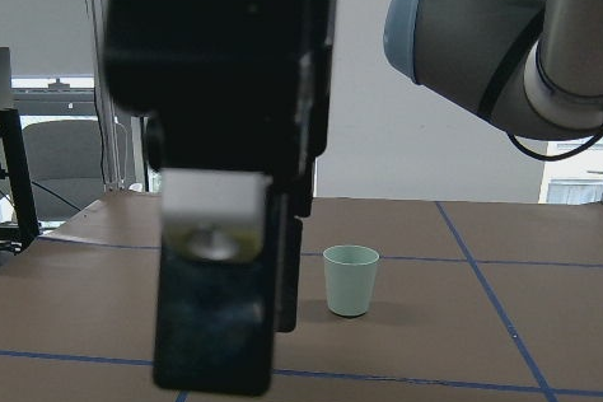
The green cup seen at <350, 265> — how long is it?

It measures roughly 10.4 cm.

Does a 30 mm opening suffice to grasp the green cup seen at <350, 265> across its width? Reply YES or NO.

NO.

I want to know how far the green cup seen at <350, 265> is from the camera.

Maybe 79.5 cm.

